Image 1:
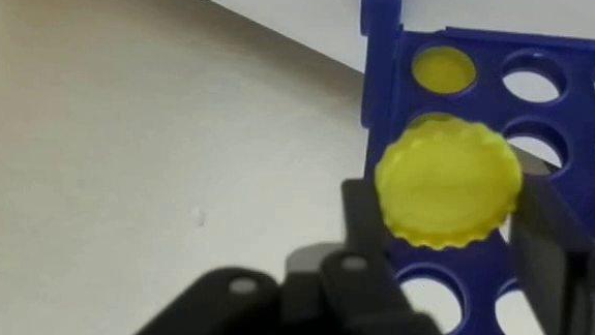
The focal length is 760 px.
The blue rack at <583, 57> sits 290 millimeters from the camera.
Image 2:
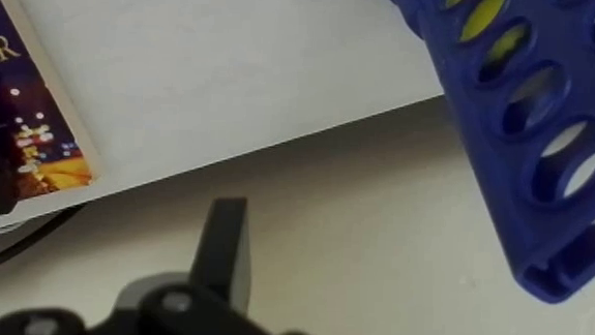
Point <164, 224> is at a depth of 506 millimeters.
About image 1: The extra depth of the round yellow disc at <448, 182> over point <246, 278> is 43 millimeters.
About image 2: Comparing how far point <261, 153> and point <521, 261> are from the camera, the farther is point <261, 153>.
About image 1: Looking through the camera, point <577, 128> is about 275 millimeters away.
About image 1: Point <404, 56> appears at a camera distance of 298 millimeters.
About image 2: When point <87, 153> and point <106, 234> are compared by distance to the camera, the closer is point <87, 153>.
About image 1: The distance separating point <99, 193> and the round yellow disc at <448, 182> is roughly 248 millimeters.
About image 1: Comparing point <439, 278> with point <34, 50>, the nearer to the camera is point <439, 278>.
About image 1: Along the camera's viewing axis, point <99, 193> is 375 millimeters out.
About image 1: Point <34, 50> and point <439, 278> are 240 millimeters apart.
